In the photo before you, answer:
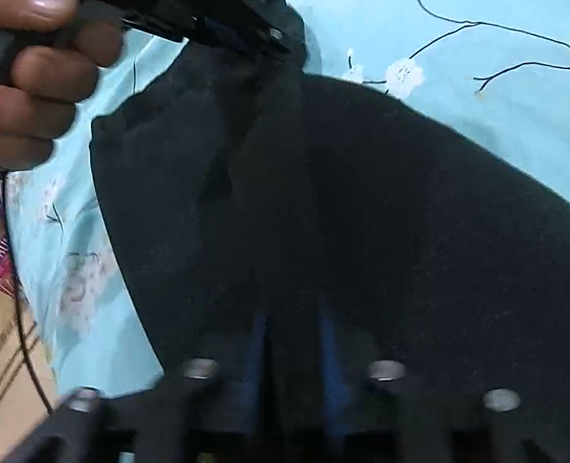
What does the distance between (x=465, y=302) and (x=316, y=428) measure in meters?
0.07

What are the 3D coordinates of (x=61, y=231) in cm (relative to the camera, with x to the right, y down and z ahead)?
(-20.4, 0.3, 30.8)

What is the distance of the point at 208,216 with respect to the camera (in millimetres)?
200

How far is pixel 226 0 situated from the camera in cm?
13.6

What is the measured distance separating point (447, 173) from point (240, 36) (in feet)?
0.42

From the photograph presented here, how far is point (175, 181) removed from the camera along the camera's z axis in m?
0.23

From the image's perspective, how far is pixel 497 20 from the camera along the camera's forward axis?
0.17 m

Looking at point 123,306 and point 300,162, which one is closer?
point 300,162

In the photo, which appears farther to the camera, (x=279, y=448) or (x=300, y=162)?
(x=300, y=162)

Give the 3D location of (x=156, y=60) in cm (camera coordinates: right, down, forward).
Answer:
(-13.8, -18.0, 36.3)

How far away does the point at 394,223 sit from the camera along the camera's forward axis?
138mm

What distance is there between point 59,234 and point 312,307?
27.5cm

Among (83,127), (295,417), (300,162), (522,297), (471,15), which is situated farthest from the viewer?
(83,127)

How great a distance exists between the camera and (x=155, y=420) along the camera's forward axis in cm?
6.7

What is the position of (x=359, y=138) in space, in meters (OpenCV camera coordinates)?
(0.032, -0.039, 0.156)

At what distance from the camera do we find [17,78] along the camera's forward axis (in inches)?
4.49

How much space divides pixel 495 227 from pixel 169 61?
35.8 cm

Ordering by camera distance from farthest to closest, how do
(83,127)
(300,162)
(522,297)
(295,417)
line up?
(83,127)
(300,162)
(295,417)
(522,297)

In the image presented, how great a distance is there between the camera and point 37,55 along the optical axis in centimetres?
11.4

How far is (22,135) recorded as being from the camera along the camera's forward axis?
128 millimetres

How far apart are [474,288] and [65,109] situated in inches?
6.80

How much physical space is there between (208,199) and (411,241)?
11.6 cm

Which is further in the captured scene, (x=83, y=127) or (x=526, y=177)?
(x=83, y=127)
